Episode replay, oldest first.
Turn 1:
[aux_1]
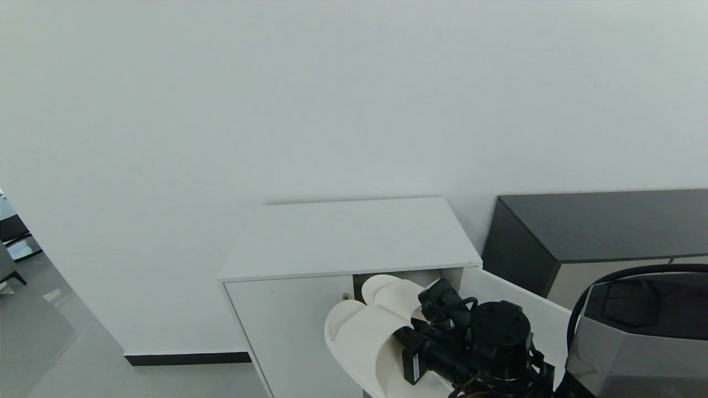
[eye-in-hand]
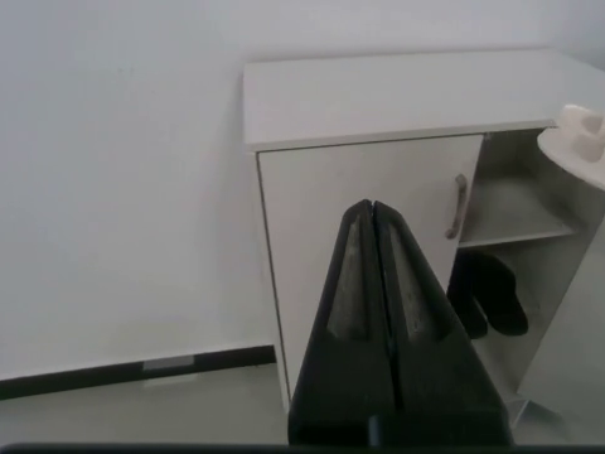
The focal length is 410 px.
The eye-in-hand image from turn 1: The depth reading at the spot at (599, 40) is 69.1 cm.
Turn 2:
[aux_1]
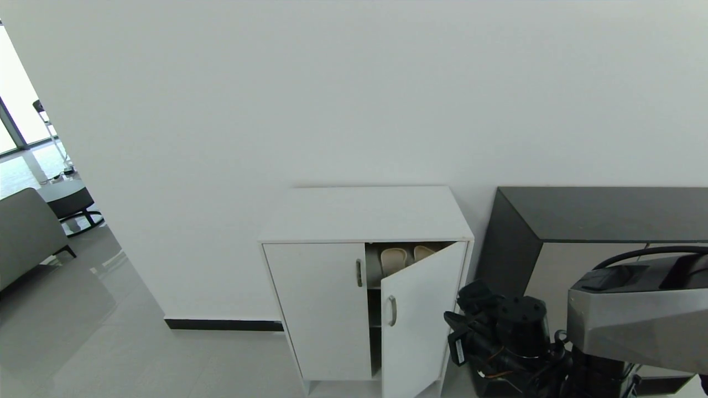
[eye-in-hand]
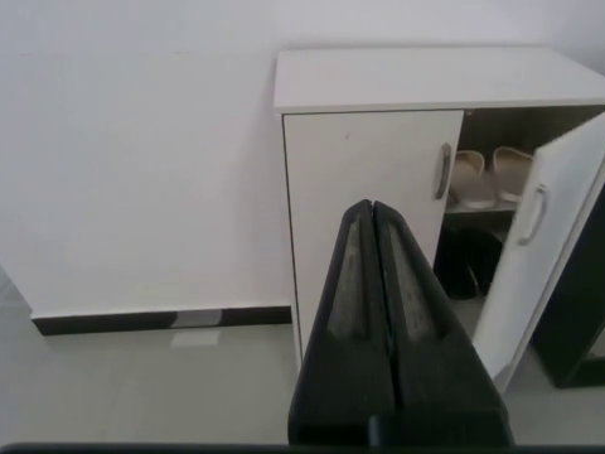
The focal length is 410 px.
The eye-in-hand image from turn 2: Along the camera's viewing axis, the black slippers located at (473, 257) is 90.0 cm out.
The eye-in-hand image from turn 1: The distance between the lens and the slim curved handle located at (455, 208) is 52.7 cm.
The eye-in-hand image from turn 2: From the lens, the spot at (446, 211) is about 71.3 cm away.
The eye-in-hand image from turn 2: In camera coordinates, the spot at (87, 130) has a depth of 84.2 cm.
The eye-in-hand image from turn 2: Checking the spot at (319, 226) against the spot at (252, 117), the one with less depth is the spot at (319, 226).
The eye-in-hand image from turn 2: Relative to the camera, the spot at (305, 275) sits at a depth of 77.3 cm.
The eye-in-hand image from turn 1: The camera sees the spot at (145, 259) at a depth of 83.8 cm.
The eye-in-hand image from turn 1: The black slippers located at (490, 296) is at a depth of 77.6 cm.
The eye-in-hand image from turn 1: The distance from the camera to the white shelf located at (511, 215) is 64.8 cm.
